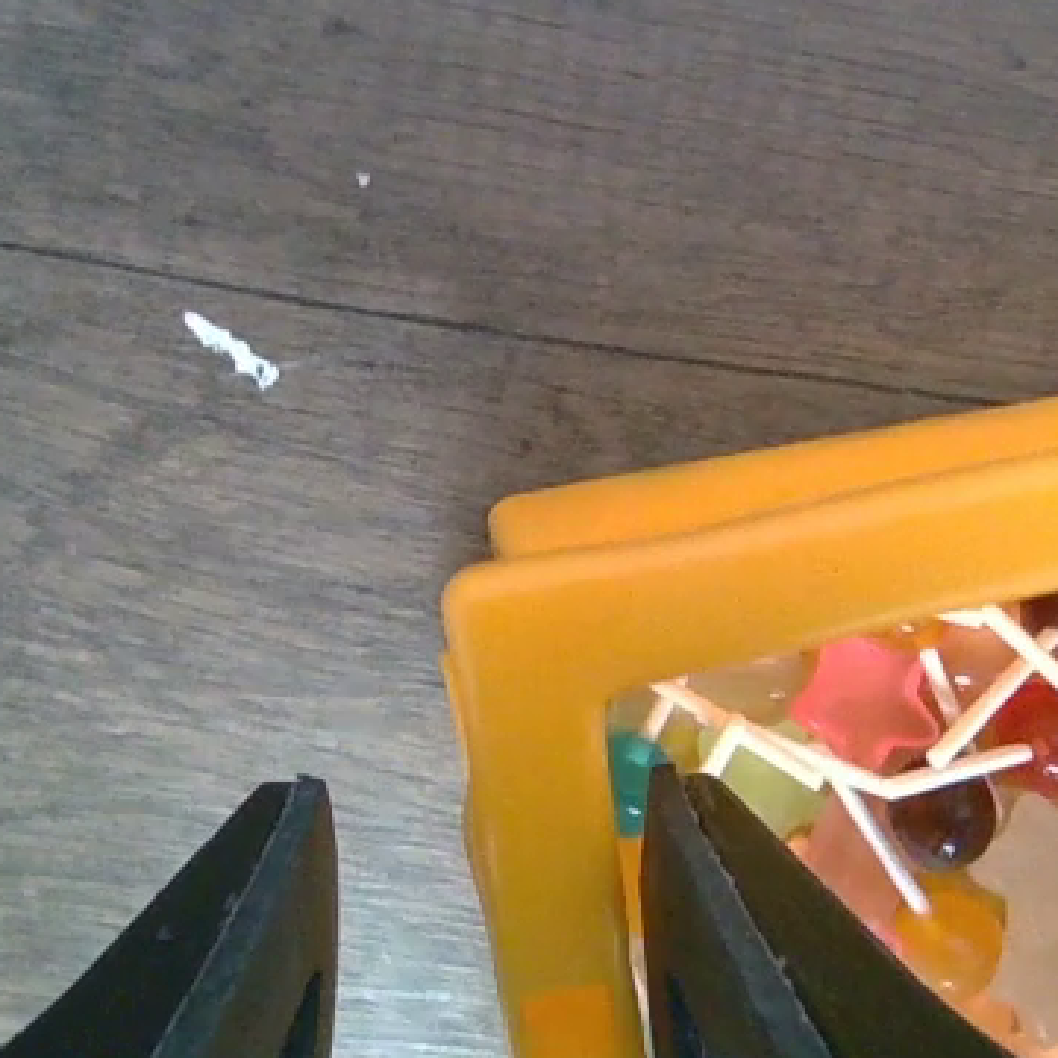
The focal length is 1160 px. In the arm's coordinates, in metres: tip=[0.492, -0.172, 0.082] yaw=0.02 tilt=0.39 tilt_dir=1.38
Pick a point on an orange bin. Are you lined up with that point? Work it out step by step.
Orange bin: pixel (659, 574)
Where the gripper would land: (492, 844)
Error right in the picture ≈ 0.013 m
Error up in the picture ≈ 0.023 m
Picture right, in the arm's axes = (cos(yaw), sin(yaw)) = (cos(0.02), sin(0.02)) = (1.000, 0.020)
Picture up, in the arm's axes = (-sin(yaw), cos(yaw)) = (-0.020, 1.000)
Move = error right × picture right + error up × picture up = 0.013 × (1.000, 0.020) + 0.023 × (-0.020, 1.000) = (0.013, 0.023) m
New position = tip + move = (0.492, -0.172) + (0.013, 0.023) = (0.505, -0.149) m
Length of the move = √(0.013² + 0.023²) = 0.026 m
Lined up (within 0.02 m)? 0.026 ≥ 0.02, so no
